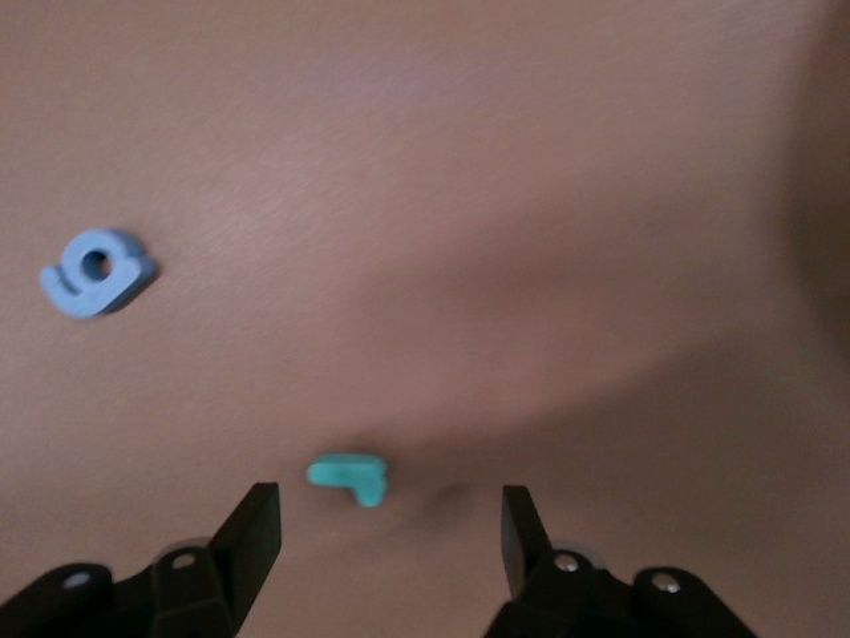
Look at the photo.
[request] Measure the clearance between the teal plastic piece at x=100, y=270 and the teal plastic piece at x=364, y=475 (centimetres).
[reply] Roughly 8.4 cm
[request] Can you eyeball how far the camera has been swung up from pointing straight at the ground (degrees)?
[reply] Roughly 10°
